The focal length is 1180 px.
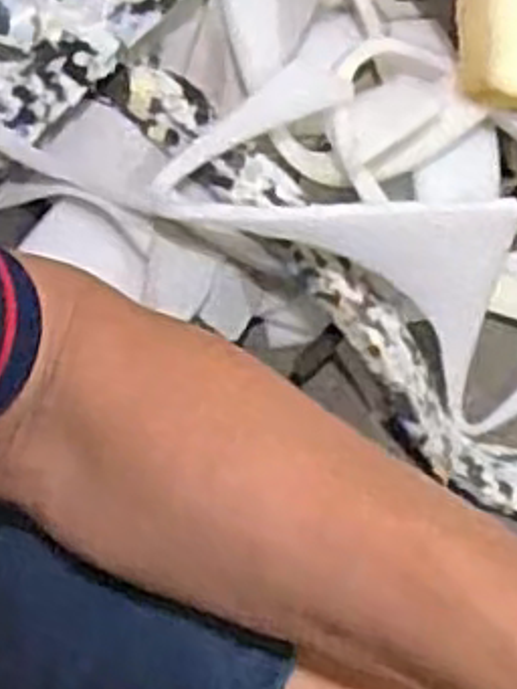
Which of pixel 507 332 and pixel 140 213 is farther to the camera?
pixel 507 332

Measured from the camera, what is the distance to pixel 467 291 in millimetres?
702

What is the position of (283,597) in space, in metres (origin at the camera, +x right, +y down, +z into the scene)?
(0.006, 0.064, 0.318)

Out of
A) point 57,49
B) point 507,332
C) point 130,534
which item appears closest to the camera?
point 130,534

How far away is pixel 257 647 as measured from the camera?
39.0cm

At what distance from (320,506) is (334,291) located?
0.40 meters

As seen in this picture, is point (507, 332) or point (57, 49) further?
point (507, 332)

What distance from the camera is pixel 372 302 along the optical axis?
721 mm

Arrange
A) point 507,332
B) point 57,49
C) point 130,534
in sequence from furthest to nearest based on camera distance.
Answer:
point 507,332 > point 57,49 > point 130,534

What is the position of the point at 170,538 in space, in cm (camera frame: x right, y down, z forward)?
(-2.5, 5.4, 33.9)

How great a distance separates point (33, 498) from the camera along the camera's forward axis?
373 mm

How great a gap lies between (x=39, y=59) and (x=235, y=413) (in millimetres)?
369

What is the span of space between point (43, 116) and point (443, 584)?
43.7cm

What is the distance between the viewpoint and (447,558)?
11.40 inches

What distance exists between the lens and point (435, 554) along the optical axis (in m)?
0.29

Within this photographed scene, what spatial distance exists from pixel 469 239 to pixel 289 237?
101mm

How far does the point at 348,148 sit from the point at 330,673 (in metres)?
0.39

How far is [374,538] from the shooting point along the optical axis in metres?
0.30

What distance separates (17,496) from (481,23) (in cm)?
42.4

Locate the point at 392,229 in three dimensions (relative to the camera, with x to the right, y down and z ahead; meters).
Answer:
(0.072, -0.063, 0.648)

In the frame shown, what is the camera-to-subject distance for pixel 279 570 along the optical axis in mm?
317

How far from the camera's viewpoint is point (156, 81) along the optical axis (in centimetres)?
68.7
